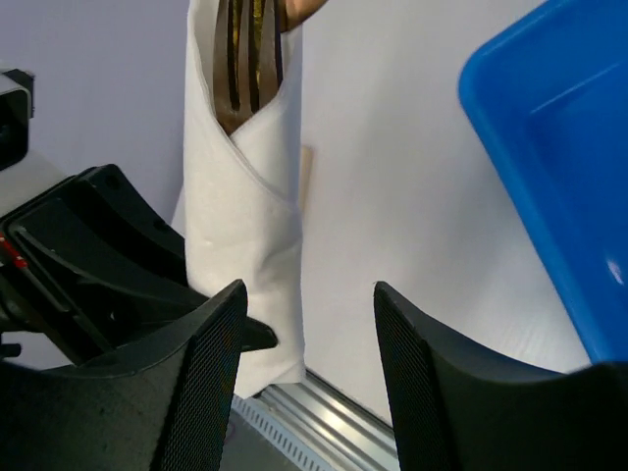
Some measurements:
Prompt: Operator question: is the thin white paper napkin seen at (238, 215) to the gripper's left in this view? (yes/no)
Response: yes

